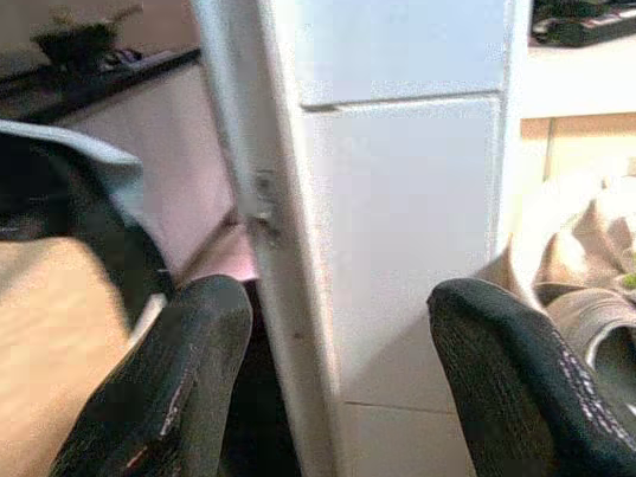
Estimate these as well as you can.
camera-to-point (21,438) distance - 16.4 cm.
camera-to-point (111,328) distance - 22.4 cm.
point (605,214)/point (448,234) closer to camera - Point (448,234).
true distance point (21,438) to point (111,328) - 6.7 cm.
